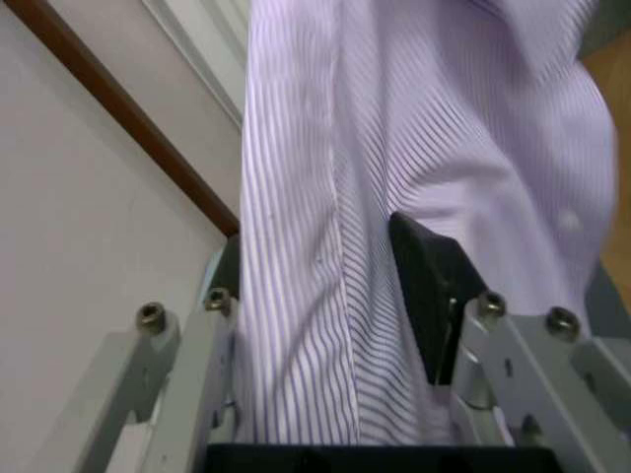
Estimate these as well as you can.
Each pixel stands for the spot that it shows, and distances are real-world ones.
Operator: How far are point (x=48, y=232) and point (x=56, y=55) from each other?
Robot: 10.6 in
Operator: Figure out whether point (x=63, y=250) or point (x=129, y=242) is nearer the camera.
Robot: point (x=63, y=250)
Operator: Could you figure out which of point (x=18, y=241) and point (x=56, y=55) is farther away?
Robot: point (x=56, y=55)
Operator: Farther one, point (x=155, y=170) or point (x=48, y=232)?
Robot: point (x=155, y=170)
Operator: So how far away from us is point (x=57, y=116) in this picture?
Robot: 22.0 in
